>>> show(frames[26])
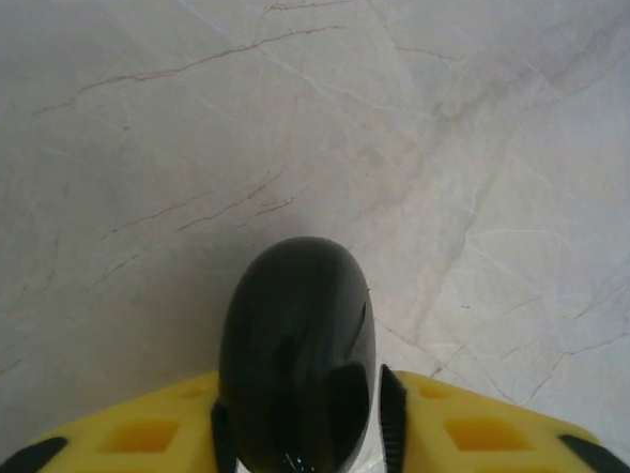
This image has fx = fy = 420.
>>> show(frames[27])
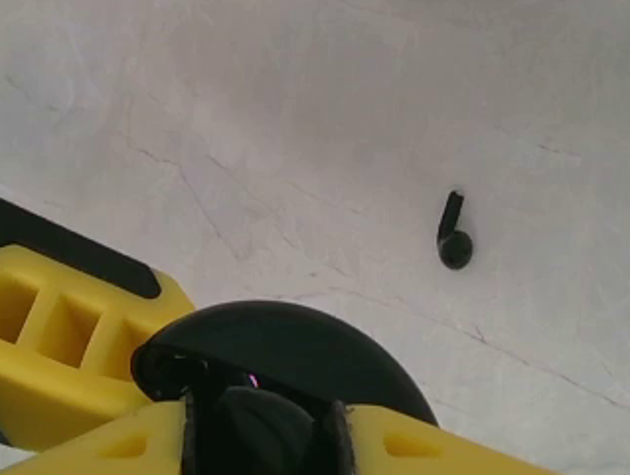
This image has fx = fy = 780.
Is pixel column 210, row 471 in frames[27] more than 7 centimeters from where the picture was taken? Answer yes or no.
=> yes
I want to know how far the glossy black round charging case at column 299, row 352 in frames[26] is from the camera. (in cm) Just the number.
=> 6.8
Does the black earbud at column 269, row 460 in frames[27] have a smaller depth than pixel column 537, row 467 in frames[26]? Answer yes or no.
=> no
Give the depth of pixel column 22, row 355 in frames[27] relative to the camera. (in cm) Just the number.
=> 11.7
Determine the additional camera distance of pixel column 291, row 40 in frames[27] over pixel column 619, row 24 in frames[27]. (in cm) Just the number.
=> 5.6
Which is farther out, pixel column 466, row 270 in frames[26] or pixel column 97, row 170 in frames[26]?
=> pixel column 466, row 270 in frames[26]
